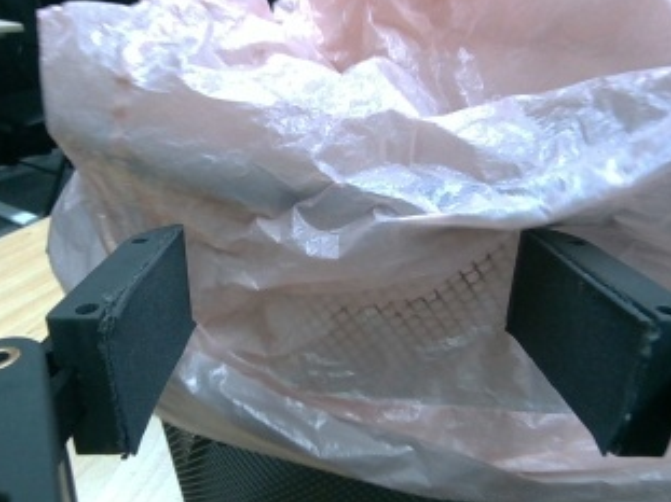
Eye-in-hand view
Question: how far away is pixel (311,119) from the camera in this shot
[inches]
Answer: 4.0 inches.

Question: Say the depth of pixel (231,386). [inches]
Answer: 4.6 inches.

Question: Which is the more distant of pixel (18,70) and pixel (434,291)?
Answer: Pixel (18,70).

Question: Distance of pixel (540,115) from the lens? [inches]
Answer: 4.1 inches.

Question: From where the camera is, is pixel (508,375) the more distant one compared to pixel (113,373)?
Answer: Yes.

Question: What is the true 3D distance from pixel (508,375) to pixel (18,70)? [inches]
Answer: 91.4 inches.

